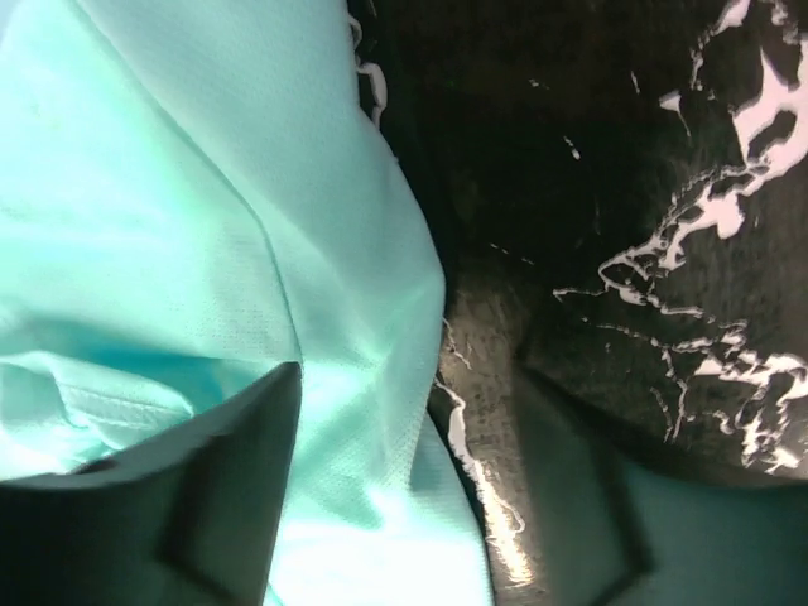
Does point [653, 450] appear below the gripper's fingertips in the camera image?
Yes
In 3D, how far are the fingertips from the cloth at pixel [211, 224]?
Approx. 68mm
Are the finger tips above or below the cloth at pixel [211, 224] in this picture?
Below
